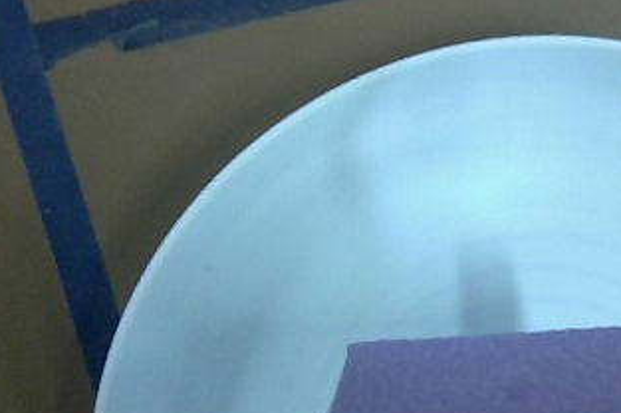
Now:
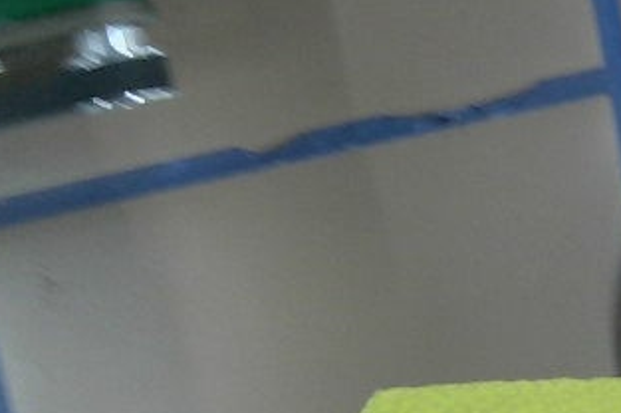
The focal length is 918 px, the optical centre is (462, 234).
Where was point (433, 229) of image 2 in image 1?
out of view
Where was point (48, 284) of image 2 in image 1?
out of view
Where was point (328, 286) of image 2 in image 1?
out of view
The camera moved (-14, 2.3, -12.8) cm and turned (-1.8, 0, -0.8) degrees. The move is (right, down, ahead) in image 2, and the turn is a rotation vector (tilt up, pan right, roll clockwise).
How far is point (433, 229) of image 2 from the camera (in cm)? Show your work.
In image 1: out of view, so can't triangulate
Depth by eye: about 33.5 cm
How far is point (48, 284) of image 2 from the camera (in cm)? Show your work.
In image 1: out of view, so can't triangulate
Depth by eye: about 32.9 cm
